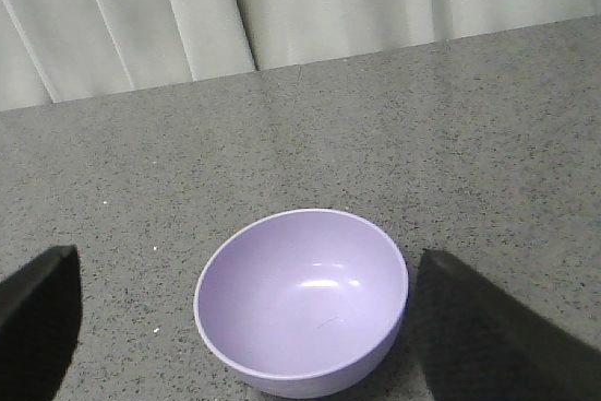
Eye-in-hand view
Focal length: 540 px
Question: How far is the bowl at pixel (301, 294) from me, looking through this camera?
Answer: Roughly 37.9 cm from the viewpoint.

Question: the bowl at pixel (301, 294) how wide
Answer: That'd be about 12.9 cm.

